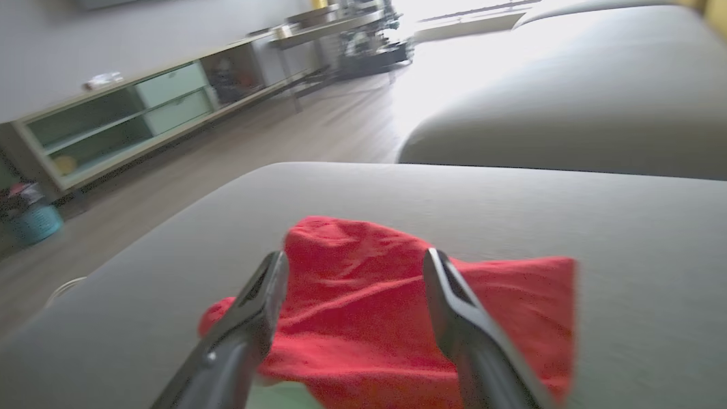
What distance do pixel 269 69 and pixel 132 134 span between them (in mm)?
1089

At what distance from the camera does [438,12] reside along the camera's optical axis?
376.8cm

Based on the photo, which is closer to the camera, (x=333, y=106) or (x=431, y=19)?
(x=333, y=106)

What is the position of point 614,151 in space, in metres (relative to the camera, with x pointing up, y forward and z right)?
(0.071, 0.474, 0.342)

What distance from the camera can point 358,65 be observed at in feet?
9.818

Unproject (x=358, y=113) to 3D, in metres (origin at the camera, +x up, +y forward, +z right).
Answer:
(0.547, 2.099, -0.036)

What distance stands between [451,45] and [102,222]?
3.071 metres

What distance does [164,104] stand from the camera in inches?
77.89

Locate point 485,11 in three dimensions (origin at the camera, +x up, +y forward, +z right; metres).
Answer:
(1.921, 3.541, 1.213)

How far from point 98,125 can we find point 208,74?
824mm

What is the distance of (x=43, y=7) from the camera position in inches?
69.84

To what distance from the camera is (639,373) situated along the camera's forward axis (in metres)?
0.168

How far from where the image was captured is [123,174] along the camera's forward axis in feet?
7.022

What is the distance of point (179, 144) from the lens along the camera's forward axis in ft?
7.955

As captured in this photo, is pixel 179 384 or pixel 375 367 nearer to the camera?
pixel 179 384

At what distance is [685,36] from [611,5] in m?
0.739

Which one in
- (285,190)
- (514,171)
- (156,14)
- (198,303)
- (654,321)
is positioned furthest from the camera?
(156,14)

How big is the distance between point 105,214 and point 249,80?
1483 millimetres

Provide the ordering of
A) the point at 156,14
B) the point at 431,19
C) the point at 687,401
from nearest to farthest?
the point at 687,401, the point at 156,14, the point at 431,19

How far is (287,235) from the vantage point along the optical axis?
265 millimetres

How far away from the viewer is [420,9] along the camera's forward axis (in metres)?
3.833

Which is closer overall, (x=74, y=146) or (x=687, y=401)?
(x=687, y=401)

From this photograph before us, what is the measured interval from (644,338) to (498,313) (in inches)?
3.68
